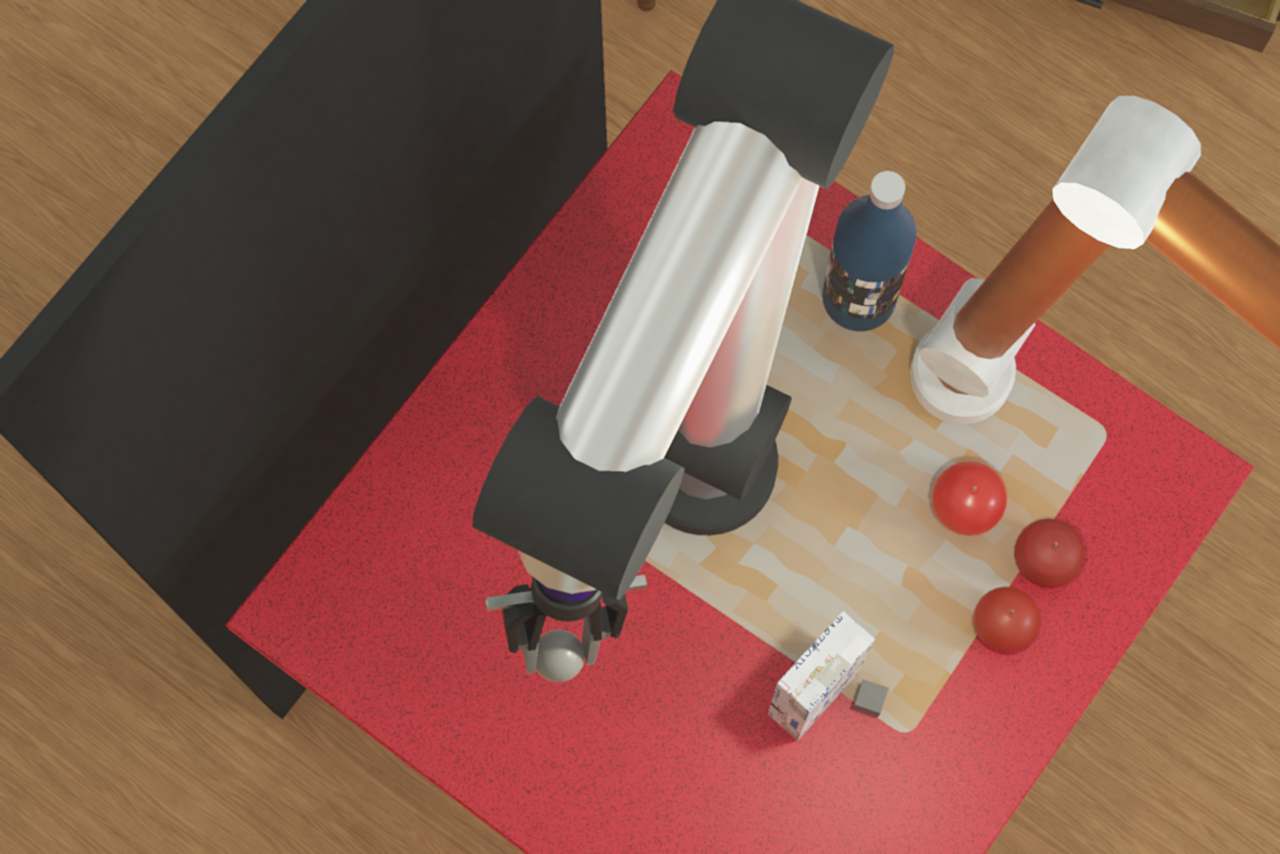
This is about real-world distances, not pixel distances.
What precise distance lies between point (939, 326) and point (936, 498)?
6.83 inches

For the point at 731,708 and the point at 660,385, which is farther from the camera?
the point at 731,708

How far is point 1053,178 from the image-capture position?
11.325 feet

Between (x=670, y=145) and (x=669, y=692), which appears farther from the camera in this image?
(x=670, y=145)

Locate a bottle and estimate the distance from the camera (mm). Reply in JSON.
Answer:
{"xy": [869, 256], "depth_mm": 2210}

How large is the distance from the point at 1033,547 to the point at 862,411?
0.740 feet

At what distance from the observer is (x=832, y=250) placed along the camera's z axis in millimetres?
2277

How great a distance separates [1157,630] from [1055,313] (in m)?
0.475

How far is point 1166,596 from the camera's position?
3283mm

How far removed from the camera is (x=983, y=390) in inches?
88.59

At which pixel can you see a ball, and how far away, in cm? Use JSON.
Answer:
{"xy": [559, 656], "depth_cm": 192.2}

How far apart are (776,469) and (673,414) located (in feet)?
2.186

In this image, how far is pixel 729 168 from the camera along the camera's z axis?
1618 mm

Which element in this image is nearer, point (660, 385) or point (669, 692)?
point (660, 385)

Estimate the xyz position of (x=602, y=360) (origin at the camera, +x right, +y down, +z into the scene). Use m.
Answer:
(-0.026, -0.047, 1.664)

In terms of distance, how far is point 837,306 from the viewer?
7.741ft

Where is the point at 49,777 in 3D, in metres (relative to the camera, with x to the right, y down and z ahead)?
(-0.801, 0.476, 3.220)

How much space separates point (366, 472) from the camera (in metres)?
2.365

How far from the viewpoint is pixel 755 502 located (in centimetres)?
231.8
